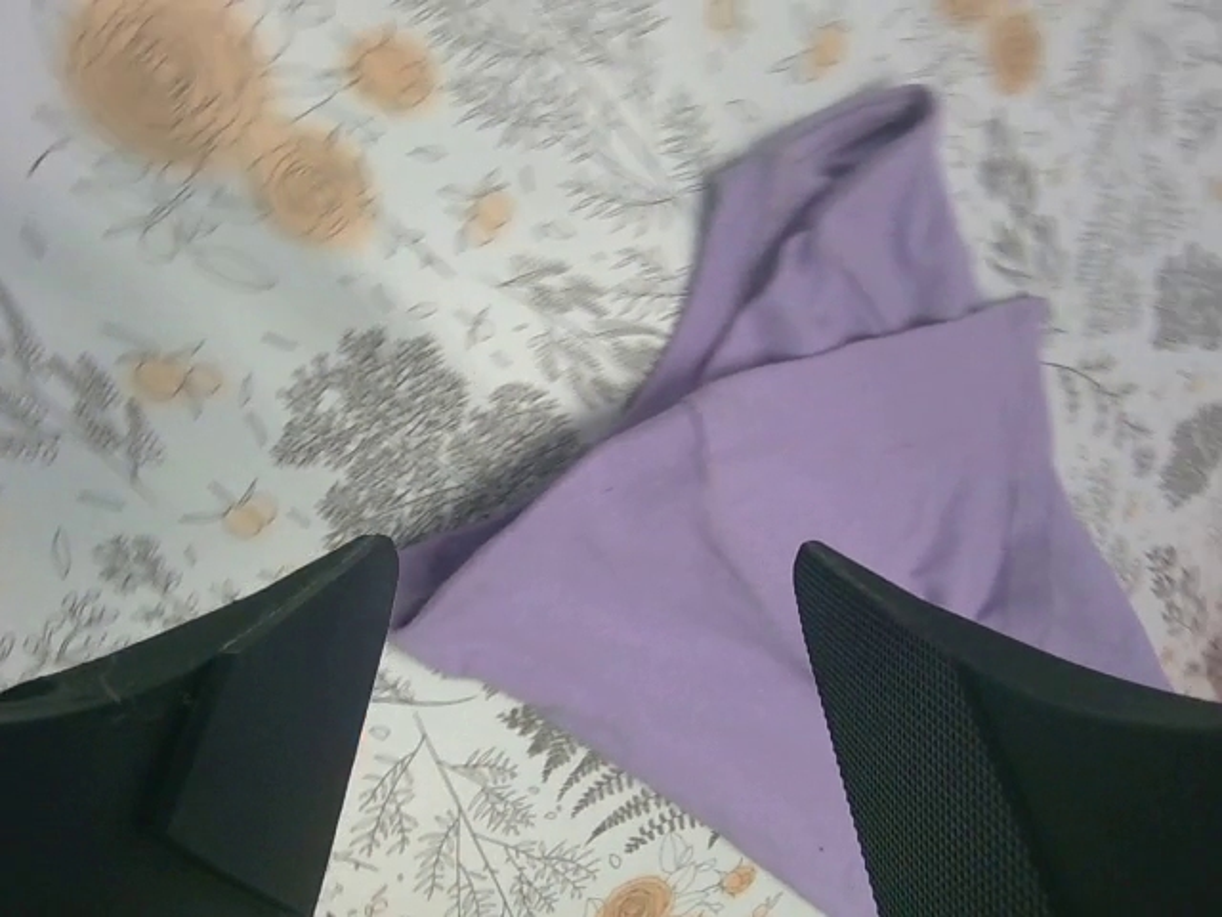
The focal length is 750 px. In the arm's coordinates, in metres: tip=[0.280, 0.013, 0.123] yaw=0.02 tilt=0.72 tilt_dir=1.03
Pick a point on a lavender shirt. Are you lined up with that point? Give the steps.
Lavender shirt: pixel (837, 400)
Going straight down, the gripper lands at: (453, 437)
Error right in the image ≈ 0.150 m
Error up in the image ≈ 0.002 m
Image right, in the arm's axes = (cos(yaw), sin(yaw)) = (cos(0.02), sin(0.02)) = (1.000, 0.020)
Image up, in the arm's axes = (-sin(yaw), cos(yaw)) = (-0.020, 1.000)
Move = error right × image right + error up × image up = 0.150 × (1.000, 0.020) + 0.002 × (-0.020, 1.000) = (0.150, 0.005) m
Target = tip + move = (0.280, 0.013) + (0.150, 0.005) = (0.430, 0.018) m
Distance to move = √(0.150² + 0.005²) = 0.150 m
Lined up (within 0.02 m)? 0.150 ≥ 0.02, so no
